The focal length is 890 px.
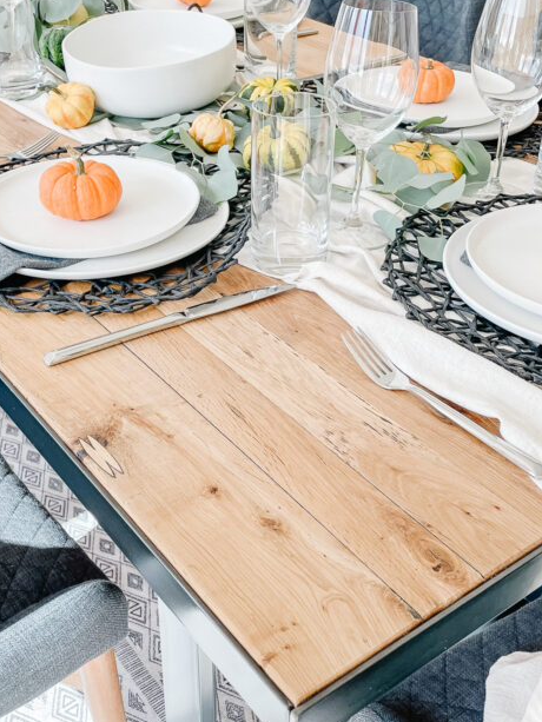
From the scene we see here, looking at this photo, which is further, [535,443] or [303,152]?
[303,152]

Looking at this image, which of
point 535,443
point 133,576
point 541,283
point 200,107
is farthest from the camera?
point 133,576

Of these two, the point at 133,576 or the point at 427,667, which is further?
the point at 133,576

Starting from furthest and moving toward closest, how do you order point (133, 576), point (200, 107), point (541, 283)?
point (133, 576), point (200, 107), point (541, 283)

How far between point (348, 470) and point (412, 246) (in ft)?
1.11

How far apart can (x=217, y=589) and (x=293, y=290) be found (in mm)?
405

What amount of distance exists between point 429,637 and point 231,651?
13cm

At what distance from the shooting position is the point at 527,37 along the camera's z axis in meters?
0.98

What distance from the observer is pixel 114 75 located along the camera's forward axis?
121cm

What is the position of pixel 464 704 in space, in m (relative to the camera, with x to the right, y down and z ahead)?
(0.18, 0.33, 0.85)

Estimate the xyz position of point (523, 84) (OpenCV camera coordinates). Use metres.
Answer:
(0.29, -0.31, 1.01)

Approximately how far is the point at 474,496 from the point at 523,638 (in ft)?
1.12

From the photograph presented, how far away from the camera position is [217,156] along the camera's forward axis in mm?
1109

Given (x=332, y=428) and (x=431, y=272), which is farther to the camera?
(x=431, y=272)

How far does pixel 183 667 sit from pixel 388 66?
2.15 ft

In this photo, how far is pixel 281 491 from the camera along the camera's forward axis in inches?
26.6

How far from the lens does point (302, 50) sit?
168cm

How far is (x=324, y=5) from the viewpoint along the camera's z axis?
2079 millimetres

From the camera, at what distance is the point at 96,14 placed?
1502 mm

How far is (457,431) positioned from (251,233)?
1.14 ft

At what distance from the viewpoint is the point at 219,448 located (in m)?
0.72

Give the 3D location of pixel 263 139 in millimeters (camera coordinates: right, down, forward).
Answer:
(-8, -218, 878)

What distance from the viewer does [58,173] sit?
950mm
